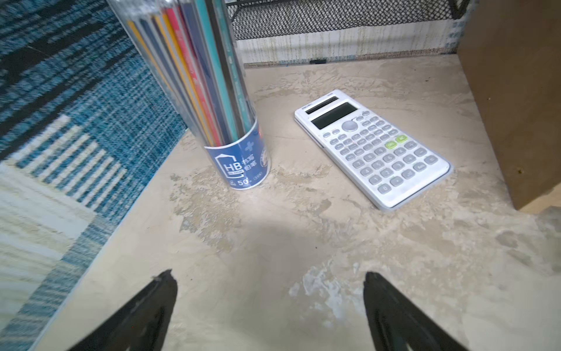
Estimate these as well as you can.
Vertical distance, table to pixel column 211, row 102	110mm.
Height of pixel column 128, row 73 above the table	85mm.
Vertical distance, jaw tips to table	81mm.
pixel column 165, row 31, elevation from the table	157mm.
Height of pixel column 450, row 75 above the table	0mm.
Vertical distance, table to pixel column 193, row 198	0mm.
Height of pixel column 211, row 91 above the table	117mm.
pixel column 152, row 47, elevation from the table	152mm.
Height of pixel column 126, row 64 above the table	95mm.
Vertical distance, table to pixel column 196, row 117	101mm.
